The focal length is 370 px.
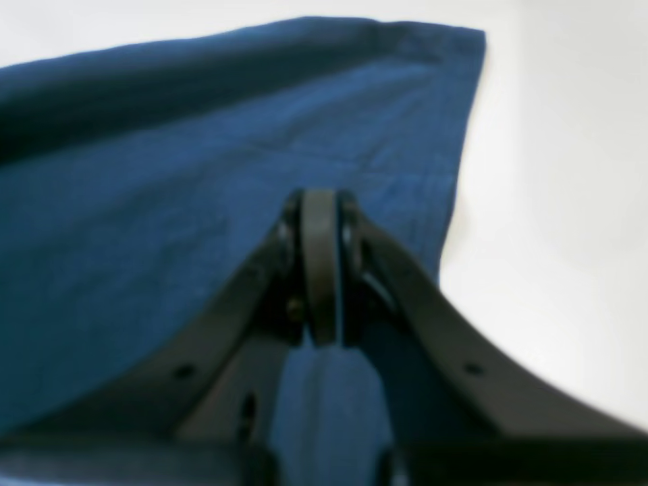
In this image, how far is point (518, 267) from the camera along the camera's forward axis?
0.619 feet

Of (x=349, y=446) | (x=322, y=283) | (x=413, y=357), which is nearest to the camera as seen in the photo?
(x=413, y=357)

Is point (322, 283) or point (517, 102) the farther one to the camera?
point (517, 102)

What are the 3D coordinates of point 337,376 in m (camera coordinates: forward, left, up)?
(0.168, -0.006, -0.061)

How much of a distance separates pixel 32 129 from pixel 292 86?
130 mm

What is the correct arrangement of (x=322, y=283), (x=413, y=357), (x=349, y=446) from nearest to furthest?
(x=413, y=357) < (x=322, y=283) < (x=349, y=446)

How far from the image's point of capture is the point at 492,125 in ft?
0.661

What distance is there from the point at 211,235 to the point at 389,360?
124mm

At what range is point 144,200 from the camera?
0.183 meters

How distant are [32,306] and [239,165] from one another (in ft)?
0.380

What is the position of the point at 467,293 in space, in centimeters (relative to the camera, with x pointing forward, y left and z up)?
(18.6, -7.3, -2.6)

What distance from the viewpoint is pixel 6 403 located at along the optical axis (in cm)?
16.4

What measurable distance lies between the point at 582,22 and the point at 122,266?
0.287 metres

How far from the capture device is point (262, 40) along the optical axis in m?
0.198

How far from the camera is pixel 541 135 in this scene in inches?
7.91

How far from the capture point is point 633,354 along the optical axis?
183mm

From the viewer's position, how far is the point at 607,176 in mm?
198

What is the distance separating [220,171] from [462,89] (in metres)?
0.140

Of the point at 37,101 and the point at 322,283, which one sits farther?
the point at 37,101

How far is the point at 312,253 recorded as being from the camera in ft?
0.303

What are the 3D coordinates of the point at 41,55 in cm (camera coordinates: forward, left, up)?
(20.4, 15.4, 10.3)

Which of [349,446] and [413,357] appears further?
[349,446]

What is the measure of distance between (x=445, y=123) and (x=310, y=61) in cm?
8.2
